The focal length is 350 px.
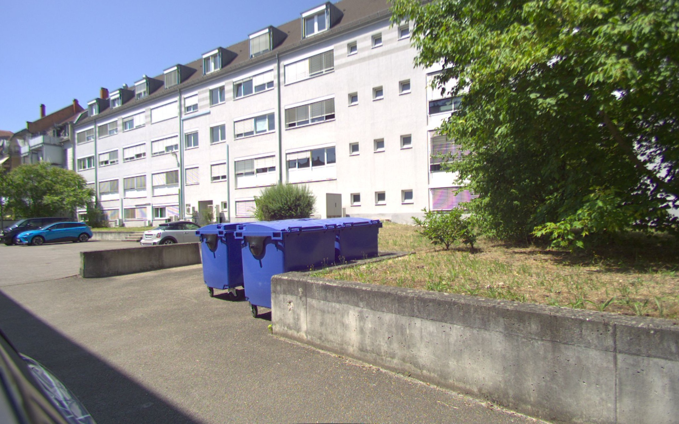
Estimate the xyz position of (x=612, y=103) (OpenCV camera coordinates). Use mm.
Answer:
(2873, -1075, 3642)

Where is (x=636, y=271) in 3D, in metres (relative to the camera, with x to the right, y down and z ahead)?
(3.26, 0.64, 3.81)

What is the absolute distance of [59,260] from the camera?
14593 mm

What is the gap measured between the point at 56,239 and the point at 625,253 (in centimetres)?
3068

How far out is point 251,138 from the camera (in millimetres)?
26590

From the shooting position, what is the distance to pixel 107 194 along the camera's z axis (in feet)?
127

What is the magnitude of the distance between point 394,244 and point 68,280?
791cm

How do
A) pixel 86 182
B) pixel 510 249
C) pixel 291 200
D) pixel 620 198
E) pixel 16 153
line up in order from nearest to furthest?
pixel 620 198, pixel 510 249, pixel 291 200, pixel 86 182, pixel 16 153

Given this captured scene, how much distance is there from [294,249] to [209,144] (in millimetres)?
27296

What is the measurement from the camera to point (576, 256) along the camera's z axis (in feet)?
16.7

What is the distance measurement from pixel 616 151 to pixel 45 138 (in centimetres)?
5453

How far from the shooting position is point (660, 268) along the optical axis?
13.0 ft

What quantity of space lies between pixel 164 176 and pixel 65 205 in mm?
11458

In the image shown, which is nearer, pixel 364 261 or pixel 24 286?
pixel 364 261

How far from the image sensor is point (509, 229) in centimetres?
797

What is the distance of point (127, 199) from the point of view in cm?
3654

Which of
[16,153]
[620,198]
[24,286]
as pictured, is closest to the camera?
[620,198]

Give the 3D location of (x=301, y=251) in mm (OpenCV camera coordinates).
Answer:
(-431, 526, 4660)

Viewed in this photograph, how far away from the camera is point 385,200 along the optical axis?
68.3 ft

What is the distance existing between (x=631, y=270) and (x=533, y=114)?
2099 mm

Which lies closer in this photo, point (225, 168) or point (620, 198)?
point (620, 198)

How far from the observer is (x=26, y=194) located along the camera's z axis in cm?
3518

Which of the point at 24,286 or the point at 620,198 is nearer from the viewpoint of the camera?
the point at 620,198
